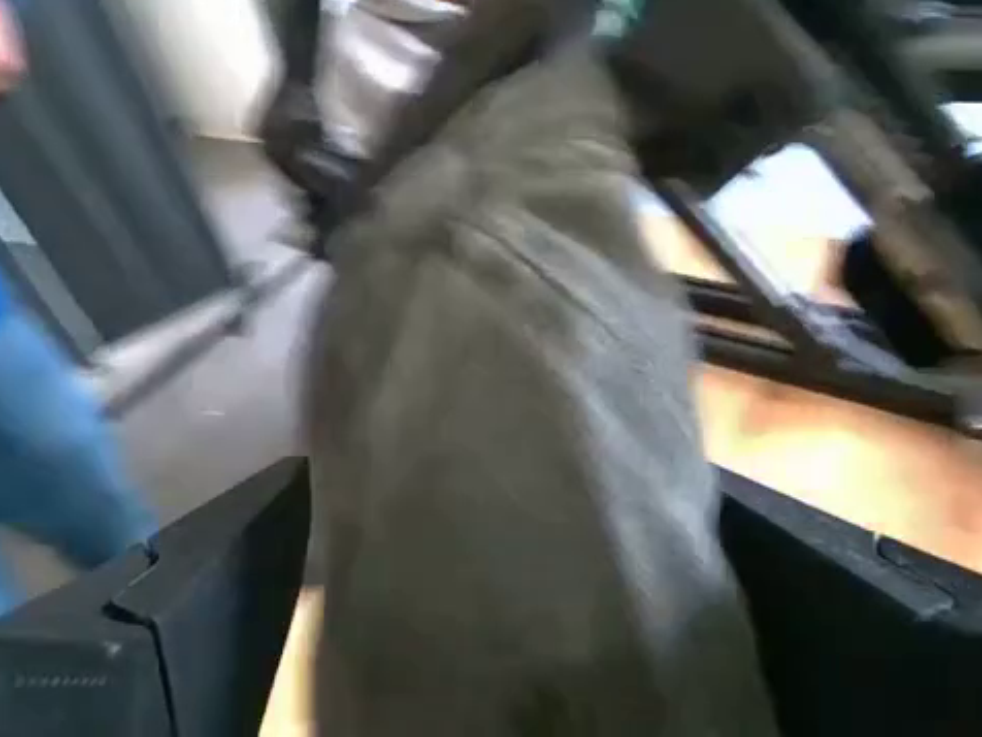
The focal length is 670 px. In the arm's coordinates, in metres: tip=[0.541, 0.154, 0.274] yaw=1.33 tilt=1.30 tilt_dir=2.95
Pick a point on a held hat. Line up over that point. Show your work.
Held hat: at (506, 387)
Where the gripper would land: (498, 478)
Offset right in the image: about 0.003 m
Offset up in the image: about -0.013 m, ignoring height (the point only appears above the landing spot because of the viewpoint)
Image right, in the arm's axes = (cos(yaw), sin(yaw)) = (cos(1.33), sin(1.33)) = (0.238, 0.971)
Image up, in the arm's axes = (-sin(yaw), cos(yaw)) = (-0.971, 0.238)
Move = offset right * image right + offset up * image up = 0.003 * (0.238, 0.971) + (-0.013) * (-0.971, 0.238) = (0.013, 0.000) m
New position = tip + move = (0.541, 0.154) + (0.013, 0.000) = (0.554, 0.154) m
Length of the move = sqrt(0.013^2 + 0.000^2) = 0.013 m
Lined up already (within 0.02 m)? 0.013 < 0.02, so yes
